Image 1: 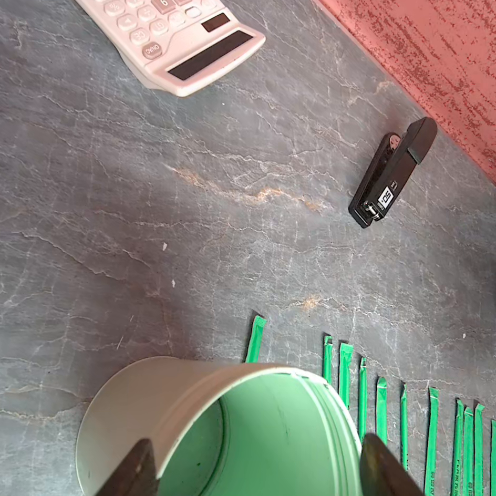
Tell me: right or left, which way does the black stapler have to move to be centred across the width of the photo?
left
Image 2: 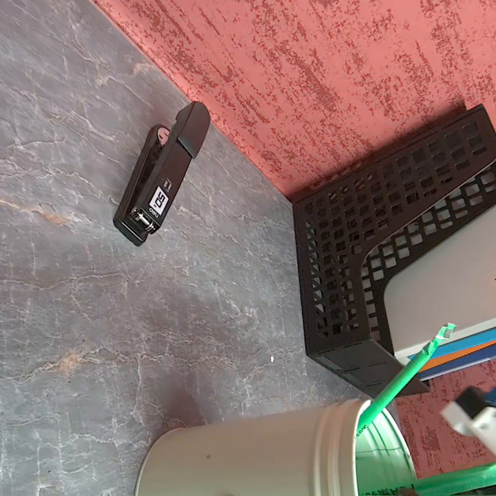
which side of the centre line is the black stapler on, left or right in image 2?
left
